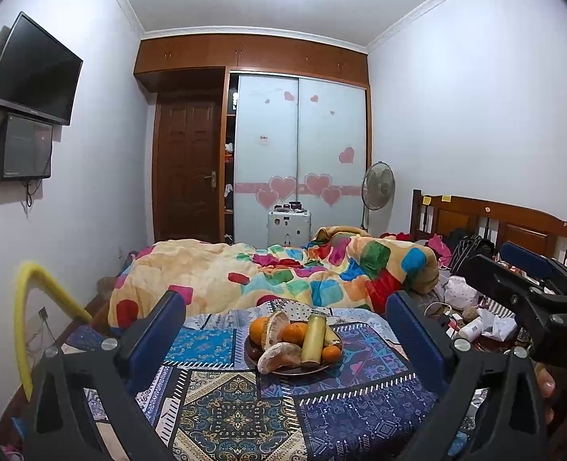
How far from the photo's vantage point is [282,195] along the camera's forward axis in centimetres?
233.2

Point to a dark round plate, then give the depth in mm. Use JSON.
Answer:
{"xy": [285, 371], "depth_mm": 373}

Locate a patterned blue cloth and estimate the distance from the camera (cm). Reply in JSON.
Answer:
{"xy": [241, 415], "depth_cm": 27.9}

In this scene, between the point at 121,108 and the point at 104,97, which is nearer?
the point at 104,97

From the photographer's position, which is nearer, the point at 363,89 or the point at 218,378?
the point at 218,378

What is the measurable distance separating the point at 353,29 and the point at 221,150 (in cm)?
187.3

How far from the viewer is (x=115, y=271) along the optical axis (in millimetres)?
1786

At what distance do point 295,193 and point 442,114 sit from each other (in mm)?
1524

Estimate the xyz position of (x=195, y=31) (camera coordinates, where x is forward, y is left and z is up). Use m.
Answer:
(1.755, 0.919, 2.036)

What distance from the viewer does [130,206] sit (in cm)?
216.9

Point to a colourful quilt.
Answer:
(268,276)

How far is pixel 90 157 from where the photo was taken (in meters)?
1.308

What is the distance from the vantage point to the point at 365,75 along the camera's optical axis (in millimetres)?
2220

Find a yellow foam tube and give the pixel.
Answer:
(20, 318)

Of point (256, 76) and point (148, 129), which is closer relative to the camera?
point (256, 76)

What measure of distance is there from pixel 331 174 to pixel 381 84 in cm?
113.6

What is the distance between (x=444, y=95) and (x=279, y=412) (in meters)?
1.955

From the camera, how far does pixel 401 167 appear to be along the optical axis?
1909mm

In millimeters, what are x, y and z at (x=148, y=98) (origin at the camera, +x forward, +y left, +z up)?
(2315, 1667, 1602)

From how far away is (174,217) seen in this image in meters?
2.714

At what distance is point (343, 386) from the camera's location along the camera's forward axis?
0.343 meters

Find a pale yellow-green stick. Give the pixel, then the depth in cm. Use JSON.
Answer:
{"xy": [313, 337], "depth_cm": 40.9}

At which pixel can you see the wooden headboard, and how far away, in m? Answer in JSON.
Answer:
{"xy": [494, 221], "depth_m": 1.040}
